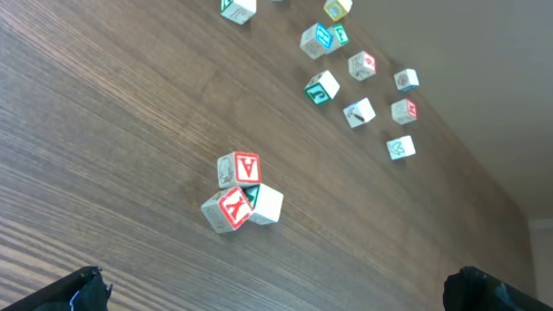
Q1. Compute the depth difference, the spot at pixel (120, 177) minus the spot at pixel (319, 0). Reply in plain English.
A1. Estimated -257 mm.

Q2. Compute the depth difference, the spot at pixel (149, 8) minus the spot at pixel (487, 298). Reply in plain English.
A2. Estimated 272 mm.

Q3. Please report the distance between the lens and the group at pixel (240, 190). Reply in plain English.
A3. Its depth is about 330 mm.

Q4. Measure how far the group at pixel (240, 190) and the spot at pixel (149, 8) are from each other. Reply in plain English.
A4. approx 198 mm

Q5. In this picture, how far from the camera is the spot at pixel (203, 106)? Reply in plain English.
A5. The depth is 363 mm.

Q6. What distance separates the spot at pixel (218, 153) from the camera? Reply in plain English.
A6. That's 360 mm.

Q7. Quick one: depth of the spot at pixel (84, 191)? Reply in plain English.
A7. The depth is 273 mm.

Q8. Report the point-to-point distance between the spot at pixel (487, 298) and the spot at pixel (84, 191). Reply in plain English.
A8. Close to 273 mm.

